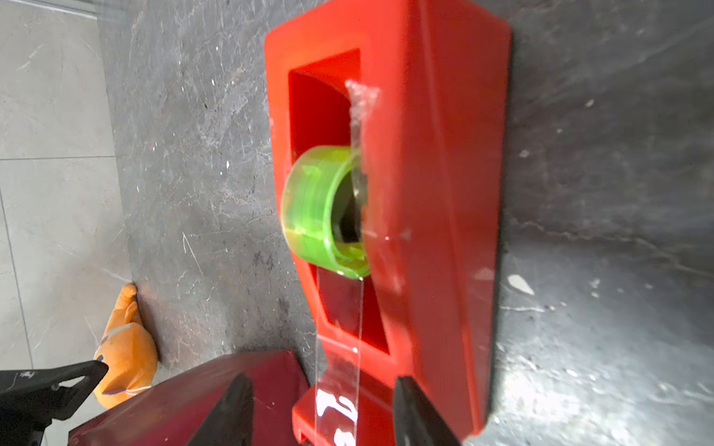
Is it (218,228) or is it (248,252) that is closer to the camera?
(248,252)

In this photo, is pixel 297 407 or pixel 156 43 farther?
pixel 156 43

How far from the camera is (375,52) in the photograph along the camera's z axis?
0.075 m

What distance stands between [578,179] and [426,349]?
7.2 cm

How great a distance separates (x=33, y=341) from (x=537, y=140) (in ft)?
2.883

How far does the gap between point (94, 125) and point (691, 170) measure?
842 mm

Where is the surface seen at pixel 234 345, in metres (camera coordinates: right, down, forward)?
(-0.126, 0.116, 0.317)

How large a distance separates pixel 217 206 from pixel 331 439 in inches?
9.29

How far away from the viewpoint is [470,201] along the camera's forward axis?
104mm

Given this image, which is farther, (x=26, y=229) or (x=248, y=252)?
(x=26, y=229)

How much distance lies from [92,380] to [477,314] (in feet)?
0.967

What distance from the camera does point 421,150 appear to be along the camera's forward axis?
0.271 feet

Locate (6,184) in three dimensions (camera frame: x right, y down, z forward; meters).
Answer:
(-0.649, -0.066, 0.520)

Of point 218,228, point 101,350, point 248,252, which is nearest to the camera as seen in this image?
point 248,252

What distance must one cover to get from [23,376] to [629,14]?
384mm

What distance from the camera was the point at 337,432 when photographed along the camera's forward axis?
115 mm

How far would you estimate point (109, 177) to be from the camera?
2.093 feet

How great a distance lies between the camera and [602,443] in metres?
0.122

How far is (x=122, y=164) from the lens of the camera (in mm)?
538

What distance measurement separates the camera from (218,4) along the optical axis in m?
0.240

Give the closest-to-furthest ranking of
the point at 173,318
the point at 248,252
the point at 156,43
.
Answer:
the point at 248,252, the point at 156,43, the point at 173,318

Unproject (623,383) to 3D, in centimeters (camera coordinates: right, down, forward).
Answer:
(8.5, 4.8, 11.5)

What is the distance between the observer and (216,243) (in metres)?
0.310
